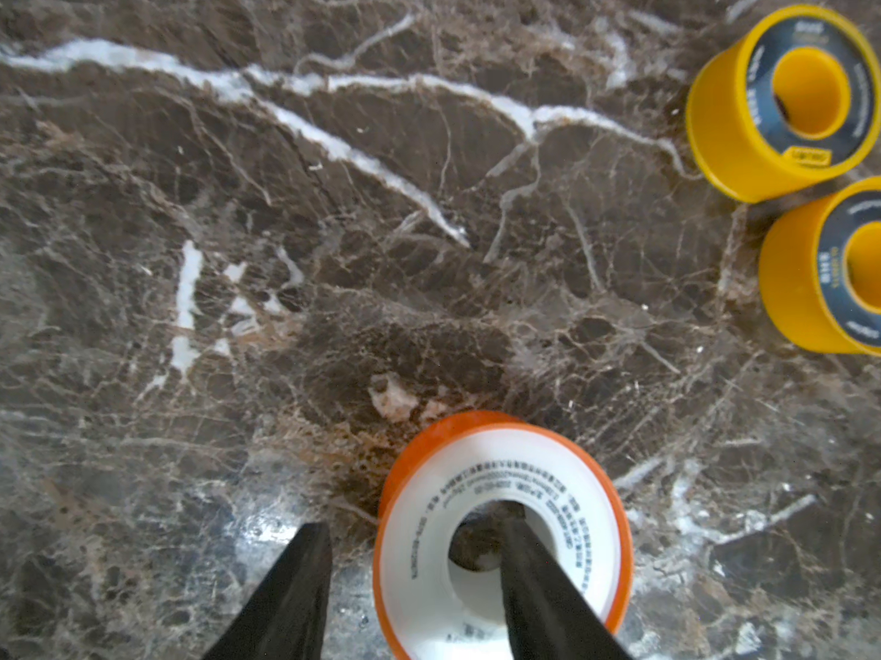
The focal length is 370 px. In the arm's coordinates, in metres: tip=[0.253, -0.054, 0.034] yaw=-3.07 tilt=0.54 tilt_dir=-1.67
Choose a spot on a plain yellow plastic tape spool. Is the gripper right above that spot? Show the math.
Plain yellow plastic tape spool: pixel (793, 267)
Spot straight below the gripper: (411, 526)
Offset right in the picture ≈ 0.130 m
Offset up in the picture ≈ 0.072 m
Picture right, in the arm's axes = (cos(yaw), sin(yaw)) = (cos(-3.07), sin(-3.07)) = (-0.997, -0.072)
Picture up, in the arm's axes = (-sin(yaw), cos(yaw)) = (0.072, -0.997)
Move = offset right × picture right + offset up × picture up = 0.130 × (-0.997, -0.072) + 0.072 × (0.072, -0.997) = (-0.124, -0.081) m
Target = tip + move = (0.253, -0.054) + (-0.124, -0.081) = (0.129, -0.135) m
Distance to move = √((-0.124)² + (-0.081)²) = 0.148 m
Lined up (within 0.02 m)? 0.148 ≥ 0.02, so no
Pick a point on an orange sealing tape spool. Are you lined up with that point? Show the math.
Orange sealing tape spool: pixel (767, 147)
Spot straight below the gripper: (411, 526)
Offset right in the picture ≈ 0.115 m
Offset up in the picture ≈ 0.106 m
Picture right, in the arm's axes = (cos(yaw), sin(yaw)) = (cos(-3.07), sin(-3.07)) = (-0.997, -0.072)
Picture up, in the arm's axes = (-sin(yaw), cos(yaw)) = (0.072, -0.997)
Move = offset right × picture right + offset up × picture up = 0.115 × (-0.997, -0.072) + 0.106 × (0.072, -0.997) = (-0.107, -0.114) m
Target = tip + move = (0.253, -0.054) + (-0.107, -0.114) = (0.146, -0.168) m
Distance to move = √((-0.107)² + (-0.114)²) = 0.156 m
Lined up (within 0.02 m)? 0.156 ≥ 0.02, so no
